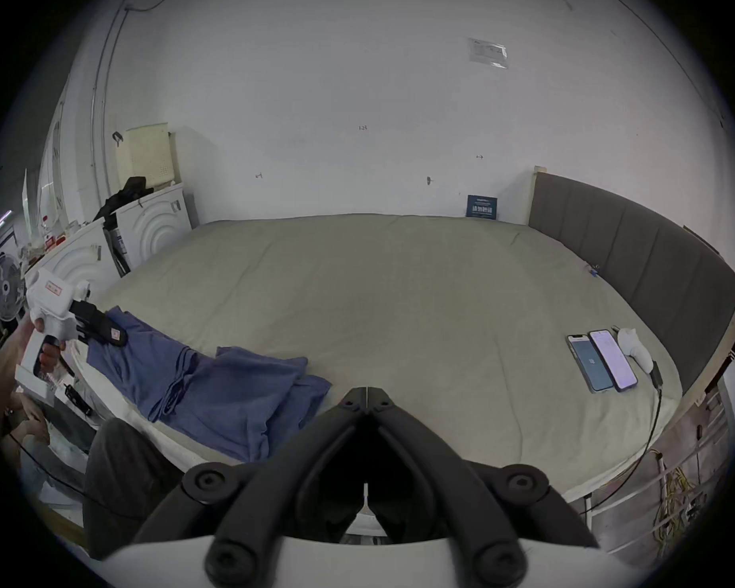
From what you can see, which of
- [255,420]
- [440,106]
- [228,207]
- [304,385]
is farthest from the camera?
[228,207]

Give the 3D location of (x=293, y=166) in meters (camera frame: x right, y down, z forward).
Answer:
(-0.413, -0.707, 1.084)

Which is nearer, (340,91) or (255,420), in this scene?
(255,420)

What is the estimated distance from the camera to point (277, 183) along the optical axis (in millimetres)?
1147

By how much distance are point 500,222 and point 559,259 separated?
481 mm

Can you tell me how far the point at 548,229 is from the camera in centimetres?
78.5

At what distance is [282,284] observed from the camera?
54.5 centimetres

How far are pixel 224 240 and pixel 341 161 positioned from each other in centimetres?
70.6

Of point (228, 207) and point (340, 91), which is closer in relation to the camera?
point (340, 91)

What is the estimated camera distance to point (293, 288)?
0.530 metres

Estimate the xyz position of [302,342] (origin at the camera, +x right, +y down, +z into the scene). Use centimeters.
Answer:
(-11.4, 8.5, 38.4)

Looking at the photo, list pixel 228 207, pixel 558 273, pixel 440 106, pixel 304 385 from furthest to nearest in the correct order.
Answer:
pixel 228 207 > pixel 440 106 > pixel 558 273 > pixel 304 385

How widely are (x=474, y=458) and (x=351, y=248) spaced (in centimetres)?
64.1

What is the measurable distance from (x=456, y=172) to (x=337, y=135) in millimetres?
647

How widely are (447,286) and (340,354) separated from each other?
0.996 ft

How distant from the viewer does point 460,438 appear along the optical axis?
0.235m

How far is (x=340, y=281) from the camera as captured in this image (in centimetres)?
55.0

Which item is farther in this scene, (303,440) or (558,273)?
(558,273)

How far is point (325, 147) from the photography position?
3.336ft

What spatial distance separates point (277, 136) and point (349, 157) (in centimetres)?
44.2

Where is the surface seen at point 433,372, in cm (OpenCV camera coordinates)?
(10.1, 12.0, 32.6)

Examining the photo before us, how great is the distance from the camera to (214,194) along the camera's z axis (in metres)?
1.213

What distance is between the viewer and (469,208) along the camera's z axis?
1.095 metres
